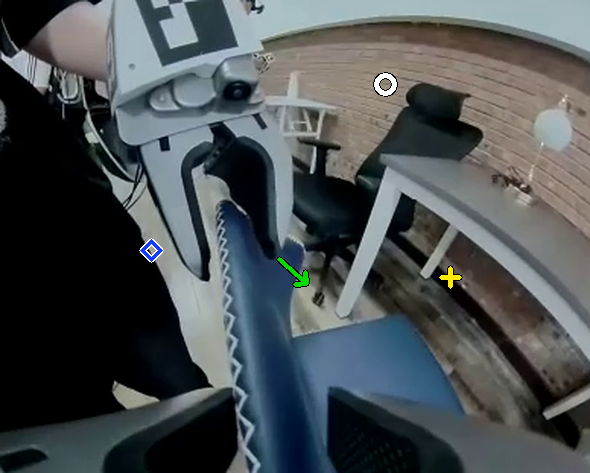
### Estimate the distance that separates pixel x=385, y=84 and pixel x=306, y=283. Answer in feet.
approximately 4.7 feet

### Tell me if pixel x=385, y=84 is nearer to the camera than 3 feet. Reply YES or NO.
NO

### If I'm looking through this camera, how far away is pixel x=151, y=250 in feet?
approximately 4.3 feet

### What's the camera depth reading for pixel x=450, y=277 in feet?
approximately 4.1 feet

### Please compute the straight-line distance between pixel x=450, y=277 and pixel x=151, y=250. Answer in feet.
approximately 6.2 feet

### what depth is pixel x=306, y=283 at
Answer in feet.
approximately 4.0 feet

